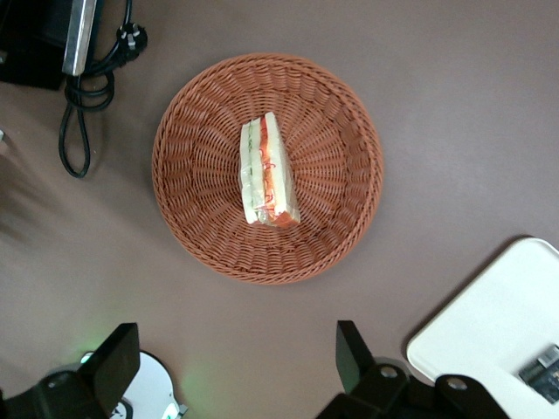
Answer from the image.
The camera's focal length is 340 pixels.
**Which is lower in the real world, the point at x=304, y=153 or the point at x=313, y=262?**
the point at x=304, y=153

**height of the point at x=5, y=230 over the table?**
0.000 m

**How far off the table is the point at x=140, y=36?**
0.019 m

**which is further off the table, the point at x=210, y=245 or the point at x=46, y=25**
the point at x=46, y=25

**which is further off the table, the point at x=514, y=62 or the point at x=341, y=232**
the point at x=341, y=232

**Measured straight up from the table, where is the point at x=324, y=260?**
0.058 m

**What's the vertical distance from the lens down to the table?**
0.476 m

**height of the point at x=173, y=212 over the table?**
0.050 m

